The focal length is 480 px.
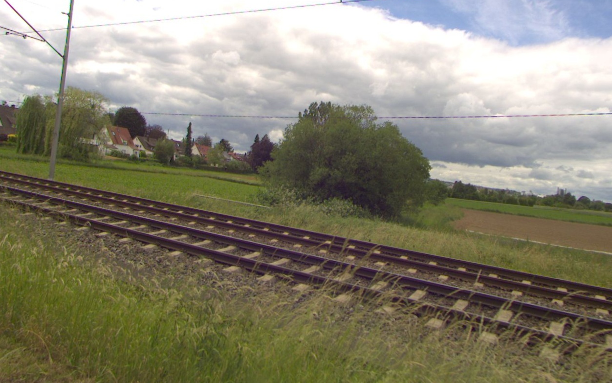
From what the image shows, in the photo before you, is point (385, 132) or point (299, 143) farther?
point (299, 143)

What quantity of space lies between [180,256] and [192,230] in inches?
90.9

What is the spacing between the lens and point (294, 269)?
8604 mm

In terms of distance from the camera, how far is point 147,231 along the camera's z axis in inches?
424

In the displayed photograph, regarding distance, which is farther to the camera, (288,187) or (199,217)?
(288,187)

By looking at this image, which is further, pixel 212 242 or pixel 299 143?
pixel 299 143

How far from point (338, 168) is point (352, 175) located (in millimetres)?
2131

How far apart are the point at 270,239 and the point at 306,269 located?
2963 mm

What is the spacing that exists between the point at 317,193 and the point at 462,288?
27.4m

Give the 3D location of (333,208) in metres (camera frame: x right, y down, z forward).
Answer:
(1.82, 1.08, 32.05)

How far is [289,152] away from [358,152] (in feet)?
19.8

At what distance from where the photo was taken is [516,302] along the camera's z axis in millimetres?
7224

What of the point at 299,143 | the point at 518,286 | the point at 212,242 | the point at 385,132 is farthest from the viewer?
the point at 299,143

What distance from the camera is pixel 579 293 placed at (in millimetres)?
9659

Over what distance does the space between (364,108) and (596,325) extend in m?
31.7

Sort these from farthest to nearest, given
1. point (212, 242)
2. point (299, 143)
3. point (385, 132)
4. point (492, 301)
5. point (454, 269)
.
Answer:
point (299, 143), point (385, 132), point (454, 269), point (212, 242), point (492, 301)

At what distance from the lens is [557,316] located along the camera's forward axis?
22.7 ft

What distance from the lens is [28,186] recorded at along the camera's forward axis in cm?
1686

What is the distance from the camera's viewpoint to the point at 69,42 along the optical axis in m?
22.2

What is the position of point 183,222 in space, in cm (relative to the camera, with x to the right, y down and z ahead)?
(-318, 78, 1249)

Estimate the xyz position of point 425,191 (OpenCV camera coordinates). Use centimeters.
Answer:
(892, 0, 3637)

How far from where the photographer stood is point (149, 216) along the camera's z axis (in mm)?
12606

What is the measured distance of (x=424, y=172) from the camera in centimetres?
3665
